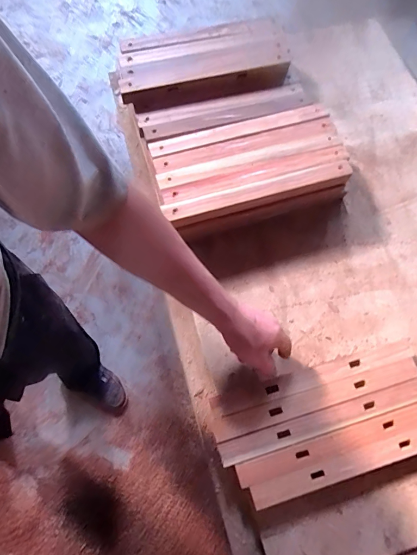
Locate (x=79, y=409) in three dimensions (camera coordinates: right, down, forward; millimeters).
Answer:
(-435, 443, 1201)

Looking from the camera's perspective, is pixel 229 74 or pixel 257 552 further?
pixel 229 74

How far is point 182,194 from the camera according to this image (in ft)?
1.839

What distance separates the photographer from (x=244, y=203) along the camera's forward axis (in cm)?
56.9

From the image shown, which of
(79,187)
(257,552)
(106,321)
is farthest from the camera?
(106,321)

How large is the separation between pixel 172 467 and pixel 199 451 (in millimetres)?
102

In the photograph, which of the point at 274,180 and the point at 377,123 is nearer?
the point at 274,180

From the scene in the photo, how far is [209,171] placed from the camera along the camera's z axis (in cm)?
58.3

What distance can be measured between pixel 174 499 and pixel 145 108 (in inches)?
43.98

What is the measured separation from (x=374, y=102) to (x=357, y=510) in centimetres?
74.7

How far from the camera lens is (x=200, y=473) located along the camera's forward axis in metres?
1.158

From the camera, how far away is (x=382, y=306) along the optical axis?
62.2cm

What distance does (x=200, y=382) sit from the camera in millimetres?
588

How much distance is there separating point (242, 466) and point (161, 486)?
77.7cm

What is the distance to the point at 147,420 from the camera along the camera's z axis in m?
1.206

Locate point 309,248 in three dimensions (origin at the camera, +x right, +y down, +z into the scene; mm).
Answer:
(184, -54, 657)

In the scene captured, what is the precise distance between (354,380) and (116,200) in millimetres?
437

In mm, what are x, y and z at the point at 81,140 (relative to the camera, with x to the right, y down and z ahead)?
(-119, -129, 329)

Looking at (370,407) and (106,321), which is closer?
(370,407)

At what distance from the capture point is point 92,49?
1.601m

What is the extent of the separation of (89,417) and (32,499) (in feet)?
0.900

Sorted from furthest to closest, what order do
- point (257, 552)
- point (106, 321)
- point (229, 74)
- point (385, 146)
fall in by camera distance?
point (106, 321)
point (385, 146)
point (229, 74)
point (257, 552)

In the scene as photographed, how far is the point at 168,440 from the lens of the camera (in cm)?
118.3
